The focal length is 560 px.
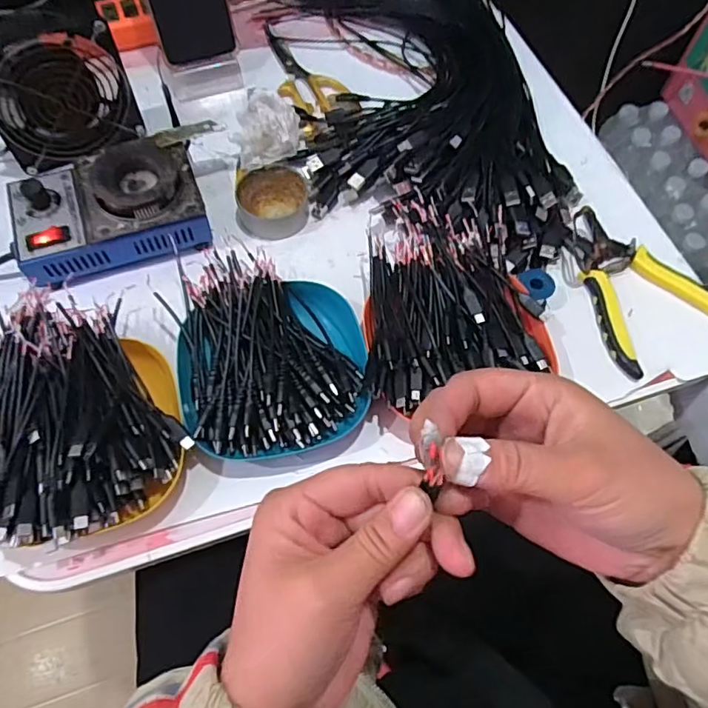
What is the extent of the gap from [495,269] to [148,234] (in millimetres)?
286

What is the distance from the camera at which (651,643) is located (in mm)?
254

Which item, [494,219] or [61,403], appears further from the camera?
[494,219]

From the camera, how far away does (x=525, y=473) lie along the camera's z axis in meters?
0.220

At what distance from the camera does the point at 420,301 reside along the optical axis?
422mm

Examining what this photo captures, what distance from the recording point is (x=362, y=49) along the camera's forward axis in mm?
610

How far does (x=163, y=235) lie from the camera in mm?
463

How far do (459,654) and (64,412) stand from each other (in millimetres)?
316

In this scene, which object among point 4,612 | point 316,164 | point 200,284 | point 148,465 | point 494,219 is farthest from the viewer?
point 4,612

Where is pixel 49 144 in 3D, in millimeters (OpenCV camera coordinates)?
(-278, -192, 510)

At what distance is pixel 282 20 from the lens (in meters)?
0.630

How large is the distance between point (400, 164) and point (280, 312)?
0.606 feet

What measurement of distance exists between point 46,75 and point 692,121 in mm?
985

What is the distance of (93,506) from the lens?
1.125ft

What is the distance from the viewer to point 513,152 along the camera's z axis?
1.699 ft

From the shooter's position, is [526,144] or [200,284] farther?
[526,144]

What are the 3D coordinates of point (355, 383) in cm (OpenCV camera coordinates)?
(0.1, 2.2, 41.3)

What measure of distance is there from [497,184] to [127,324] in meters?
0.337

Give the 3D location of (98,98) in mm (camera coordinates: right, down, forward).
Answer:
(-232, -232, 505)

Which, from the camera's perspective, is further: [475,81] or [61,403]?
[475,81]

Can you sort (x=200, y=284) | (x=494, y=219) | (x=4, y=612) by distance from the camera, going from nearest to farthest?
(x=200, y=284), (x=494, y=219), (x=4, y=612)

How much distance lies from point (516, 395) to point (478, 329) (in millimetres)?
160

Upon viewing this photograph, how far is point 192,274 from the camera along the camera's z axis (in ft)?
1.404
